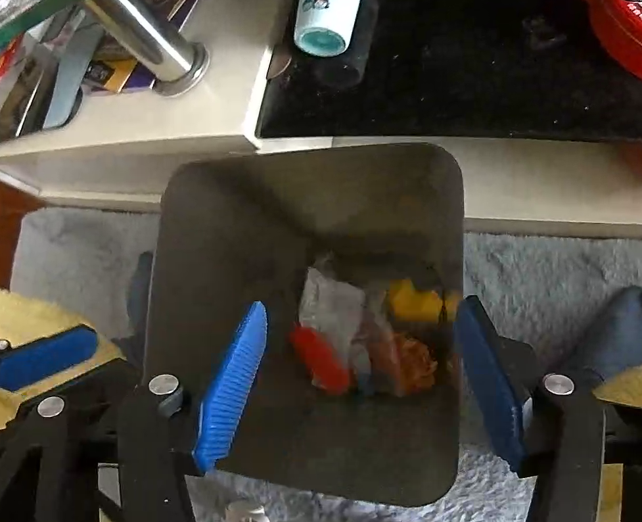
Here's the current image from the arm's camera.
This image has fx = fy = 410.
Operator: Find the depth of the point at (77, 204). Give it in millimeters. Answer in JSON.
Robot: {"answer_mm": 608}
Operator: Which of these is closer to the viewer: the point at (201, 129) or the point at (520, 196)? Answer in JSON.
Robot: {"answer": "point at (201, 129)"}
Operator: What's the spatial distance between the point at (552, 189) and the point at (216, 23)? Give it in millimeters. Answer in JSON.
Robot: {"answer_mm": 340}
